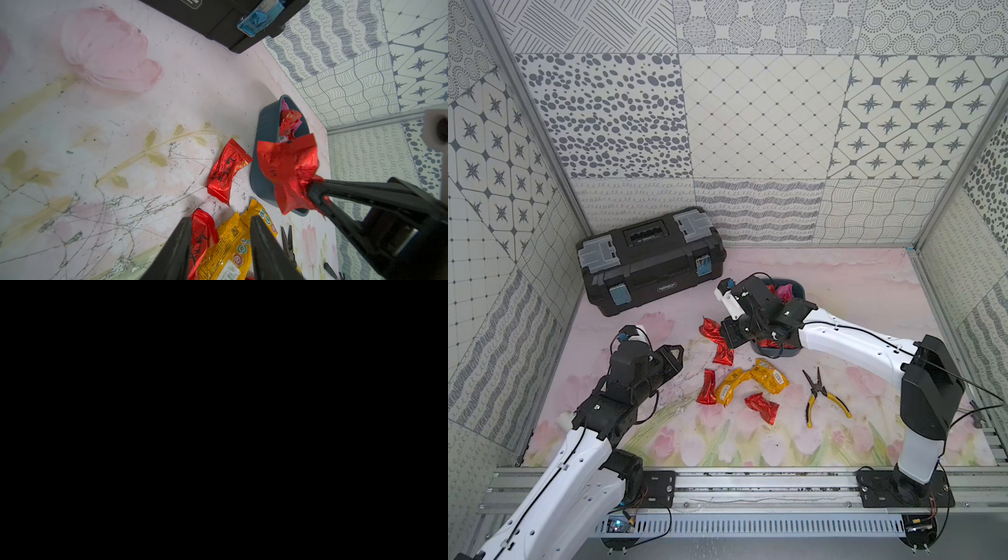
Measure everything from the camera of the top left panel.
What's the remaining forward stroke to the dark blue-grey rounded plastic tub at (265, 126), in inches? That'd be 10.6 inches.
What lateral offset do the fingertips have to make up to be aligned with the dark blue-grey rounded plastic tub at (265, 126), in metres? For the dark blue-grey rounded plastic tub at (265, 126): 0.102 metres to the right.
